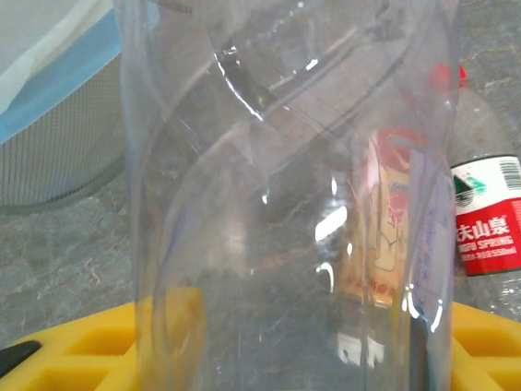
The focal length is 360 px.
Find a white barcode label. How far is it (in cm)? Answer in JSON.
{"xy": [489, 181], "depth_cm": 28.9}
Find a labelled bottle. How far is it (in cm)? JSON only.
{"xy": [504, 253], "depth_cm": 27.4}
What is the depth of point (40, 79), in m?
0.172
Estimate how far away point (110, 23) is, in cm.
18.3
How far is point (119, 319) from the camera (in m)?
0.072
